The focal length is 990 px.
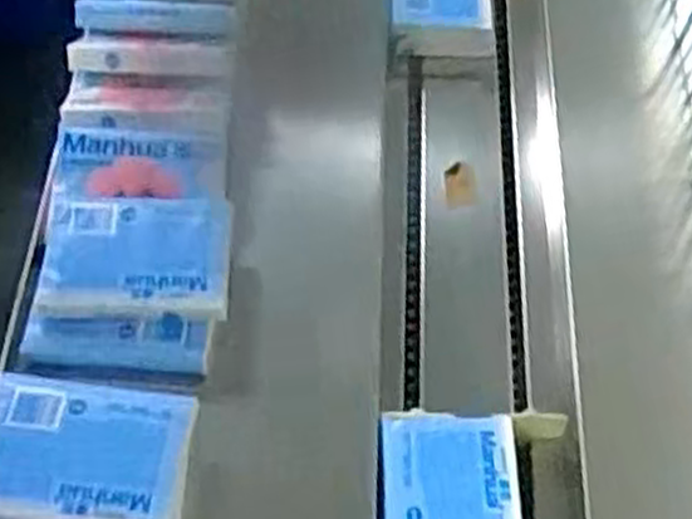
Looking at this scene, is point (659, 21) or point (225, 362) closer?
point (225, 362)

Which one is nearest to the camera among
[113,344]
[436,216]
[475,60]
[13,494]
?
[13,494]

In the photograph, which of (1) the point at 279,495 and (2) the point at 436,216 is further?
(2) the point at 436,216

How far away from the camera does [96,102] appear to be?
72.4 centimetres

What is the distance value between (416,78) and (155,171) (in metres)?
0.30

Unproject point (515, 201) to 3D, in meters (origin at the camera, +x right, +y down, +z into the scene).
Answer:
(0.175, -0.060, 1.006)

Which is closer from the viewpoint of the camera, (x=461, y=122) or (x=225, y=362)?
(x=225, y=362)

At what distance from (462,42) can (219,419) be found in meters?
0.40

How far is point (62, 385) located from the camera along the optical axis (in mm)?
610

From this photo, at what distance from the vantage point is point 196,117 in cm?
71.3

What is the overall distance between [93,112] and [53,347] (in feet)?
0.58

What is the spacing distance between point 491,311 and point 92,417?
0.57 m

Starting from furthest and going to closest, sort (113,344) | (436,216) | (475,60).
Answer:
(436,216) → (475,60) → (113,344)

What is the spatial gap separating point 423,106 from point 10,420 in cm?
48.6

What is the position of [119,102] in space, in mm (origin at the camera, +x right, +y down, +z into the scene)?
(-162, -113, 726)

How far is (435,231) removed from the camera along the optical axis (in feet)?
3.39

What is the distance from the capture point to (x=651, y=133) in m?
0.88

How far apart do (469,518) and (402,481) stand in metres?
0.05

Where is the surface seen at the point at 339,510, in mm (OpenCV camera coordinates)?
(-4, 168, 662)

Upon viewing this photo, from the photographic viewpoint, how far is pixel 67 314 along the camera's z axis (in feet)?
2.14

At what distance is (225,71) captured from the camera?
732mm

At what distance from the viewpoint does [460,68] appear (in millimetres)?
876

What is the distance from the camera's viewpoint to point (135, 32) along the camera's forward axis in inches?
29.54
